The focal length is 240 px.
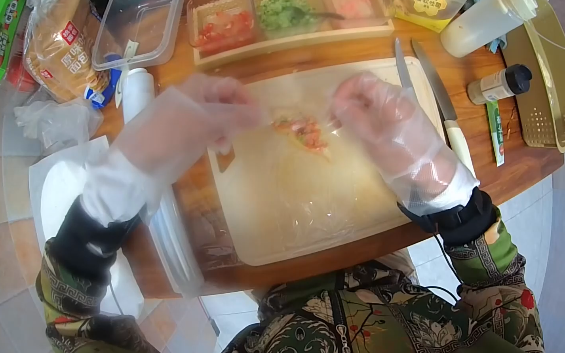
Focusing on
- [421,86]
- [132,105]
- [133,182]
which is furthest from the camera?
[421,86]

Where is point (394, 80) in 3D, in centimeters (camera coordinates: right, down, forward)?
(15.7, -13.8, 30.2)

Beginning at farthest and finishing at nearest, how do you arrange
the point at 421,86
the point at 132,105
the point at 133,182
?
the point at 421,86, the point at 132,105, the point at 133,182

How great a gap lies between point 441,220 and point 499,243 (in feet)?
0.282

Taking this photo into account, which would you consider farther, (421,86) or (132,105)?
(421,86)

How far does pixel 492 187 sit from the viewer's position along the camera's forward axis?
0.314 meters

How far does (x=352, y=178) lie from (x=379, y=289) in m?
0.175

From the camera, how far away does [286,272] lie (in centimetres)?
32.9

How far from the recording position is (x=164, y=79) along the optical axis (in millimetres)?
316

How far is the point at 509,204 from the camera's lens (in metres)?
1.007

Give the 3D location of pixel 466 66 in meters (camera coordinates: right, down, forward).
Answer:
(0.311, -0.190, 0.297)

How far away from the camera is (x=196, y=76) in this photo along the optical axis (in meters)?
0.200

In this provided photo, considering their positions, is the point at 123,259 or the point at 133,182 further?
the point at 123,259

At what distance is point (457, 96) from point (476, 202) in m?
0.214

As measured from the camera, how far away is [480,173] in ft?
1.026

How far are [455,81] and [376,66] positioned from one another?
15.1cm

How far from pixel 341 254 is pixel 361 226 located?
4.9cm

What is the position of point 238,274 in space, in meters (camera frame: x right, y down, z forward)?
(-0.066, 0.142, 0.331)

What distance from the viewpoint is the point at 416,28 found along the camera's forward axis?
297mm

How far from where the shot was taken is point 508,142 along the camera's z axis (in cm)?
30.2

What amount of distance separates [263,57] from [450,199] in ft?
0.949

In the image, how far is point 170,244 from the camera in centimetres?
28.9

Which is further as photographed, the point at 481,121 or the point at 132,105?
the point at 481,121
